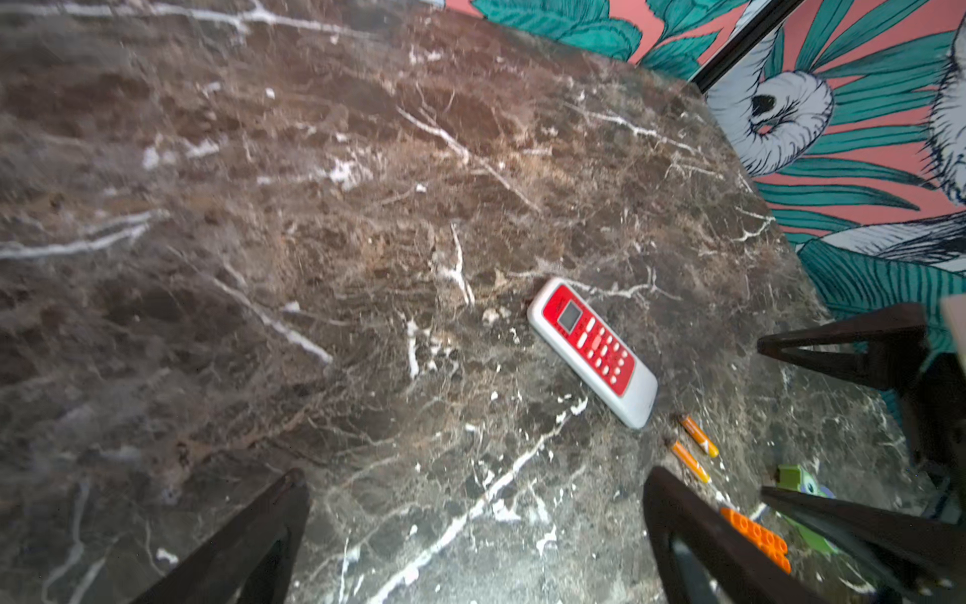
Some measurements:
Robot, how far forward along the gripper's axis is the remote @ 571,328 from your fingertips in centimeters?
18.4 centimetres
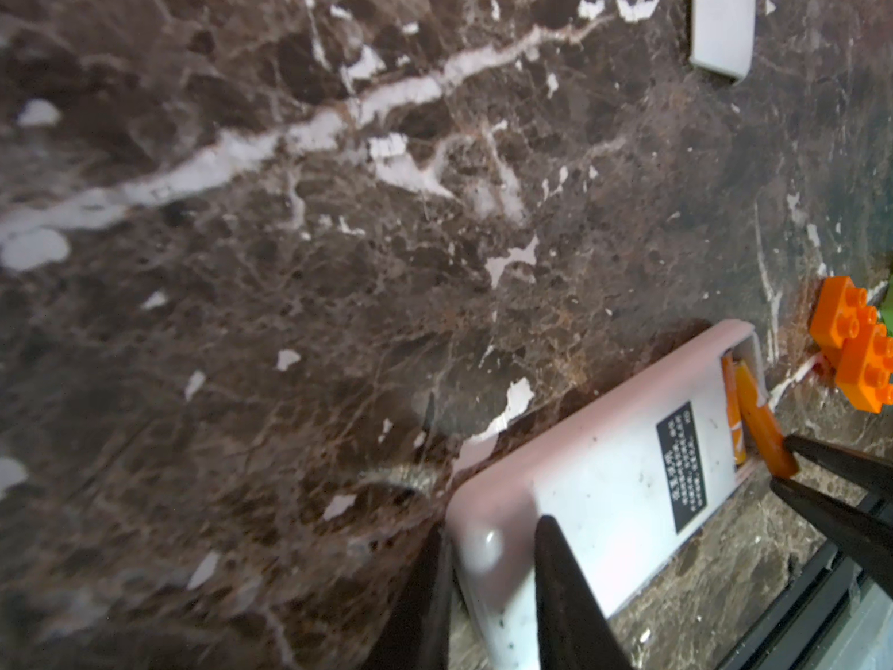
Robot, how far forward along the gripper's axis is the orange brick @ 872,359 from your fingertips in centimeters?
9.6 centimetres
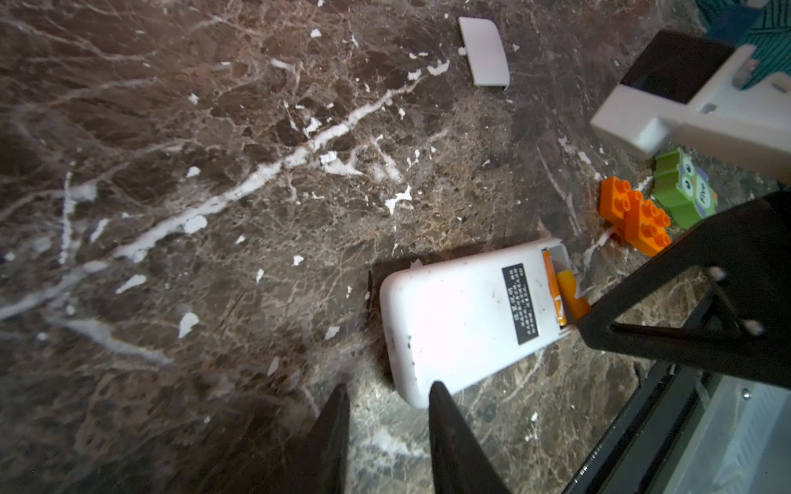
Robot, how far forward along the gripper's axis is the green owl block @ 685,194 from your fingertips in centimeters?
17.4 centimetres
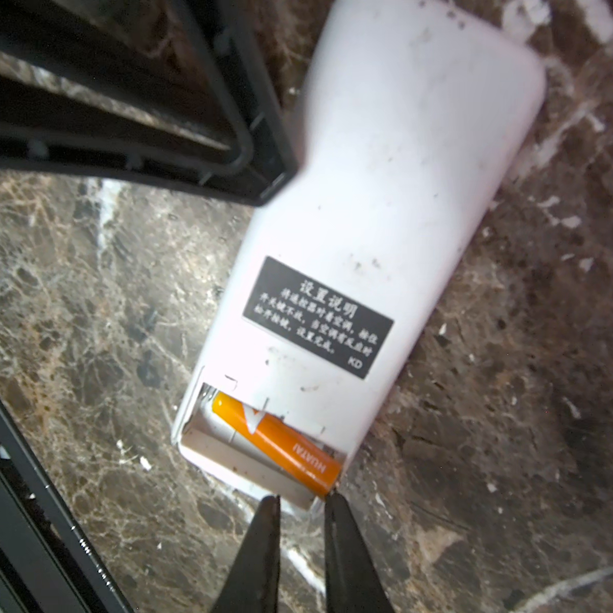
Robot, how far forward along the gripper's axis is the label @ 308,313 from your fingertips in centimeters?
2.1 centimetres
